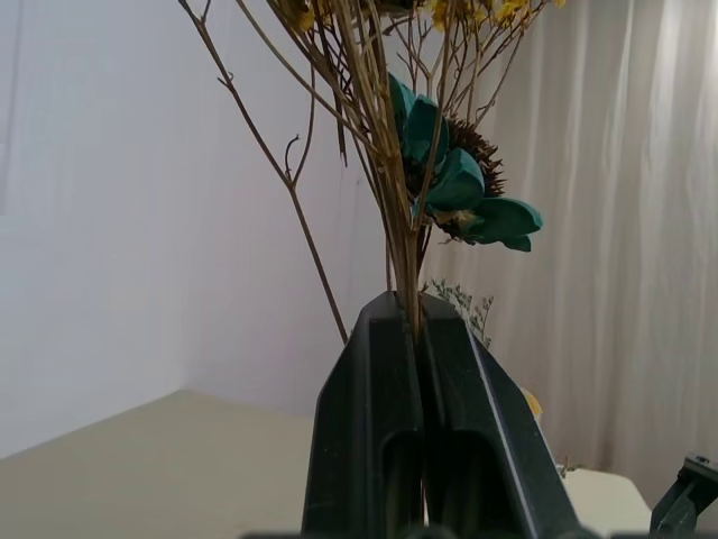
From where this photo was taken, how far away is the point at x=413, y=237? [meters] about 0.092 meters
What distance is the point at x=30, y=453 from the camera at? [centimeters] about 58.2 centimeters
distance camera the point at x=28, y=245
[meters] about 0.563 meters
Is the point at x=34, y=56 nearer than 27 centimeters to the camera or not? no
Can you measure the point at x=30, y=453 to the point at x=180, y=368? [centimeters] about 30.0 centimeters
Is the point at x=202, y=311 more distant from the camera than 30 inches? yes
